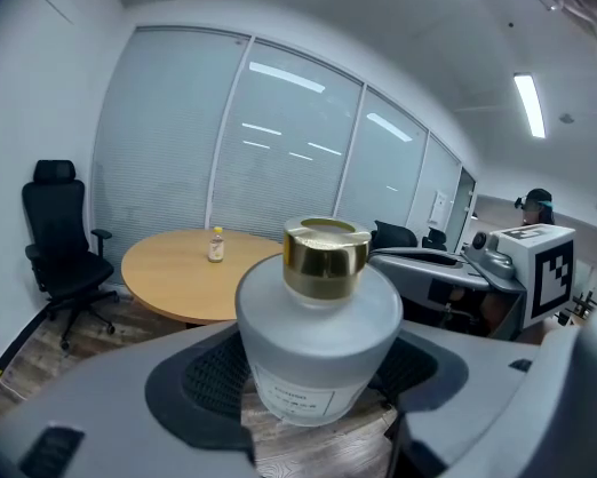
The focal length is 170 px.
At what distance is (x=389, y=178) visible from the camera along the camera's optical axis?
168.8 cm

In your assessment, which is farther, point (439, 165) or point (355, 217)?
point (439, 165)

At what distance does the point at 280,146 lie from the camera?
1287mm

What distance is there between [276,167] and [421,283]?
4.561 feet

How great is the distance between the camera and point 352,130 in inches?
55.20

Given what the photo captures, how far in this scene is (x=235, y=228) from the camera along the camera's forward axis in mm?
1390

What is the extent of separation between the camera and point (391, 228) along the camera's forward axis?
0.902m

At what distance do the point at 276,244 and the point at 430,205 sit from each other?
2245mm

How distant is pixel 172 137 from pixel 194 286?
3.772ft

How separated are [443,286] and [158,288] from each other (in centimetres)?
74.8

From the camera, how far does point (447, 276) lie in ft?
0.345

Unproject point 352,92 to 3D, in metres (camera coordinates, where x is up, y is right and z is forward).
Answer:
(1.385, 0.484, 1.274)

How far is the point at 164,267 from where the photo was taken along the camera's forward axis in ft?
2.139

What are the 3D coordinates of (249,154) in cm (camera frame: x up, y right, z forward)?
(64.7, -38.2, 124.3)

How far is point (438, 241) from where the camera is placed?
1.785 meters

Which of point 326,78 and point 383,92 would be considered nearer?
point 326,78

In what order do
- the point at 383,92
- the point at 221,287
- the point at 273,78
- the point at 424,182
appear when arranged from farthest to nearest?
the point at 424,182
the point at 383,92
the point at 273,78
the point at 221,287

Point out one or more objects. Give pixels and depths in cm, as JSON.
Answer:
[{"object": "gold metal cap", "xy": [325, 260], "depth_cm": 4.5}]
